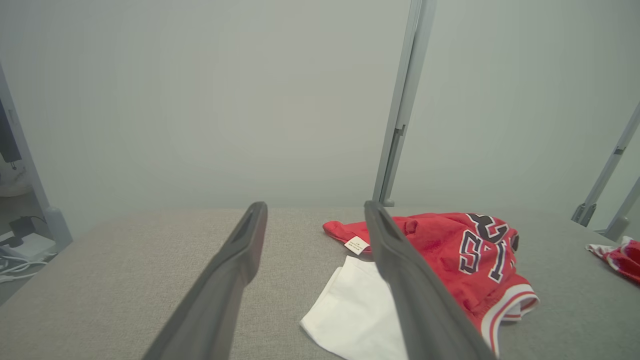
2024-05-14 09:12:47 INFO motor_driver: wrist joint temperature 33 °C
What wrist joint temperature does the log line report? 33 °C
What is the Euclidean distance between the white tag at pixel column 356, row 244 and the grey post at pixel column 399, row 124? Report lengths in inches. 21.2 inches.
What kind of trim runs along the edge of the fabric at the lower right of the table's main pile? It has white bands with a thin dark and red stripe.
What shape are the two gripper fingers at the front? Long and narrow with rounded tips
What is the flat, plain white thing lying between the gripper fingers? A piece of white cloth
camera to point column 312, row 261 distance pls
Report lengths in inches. 13.8 inches.
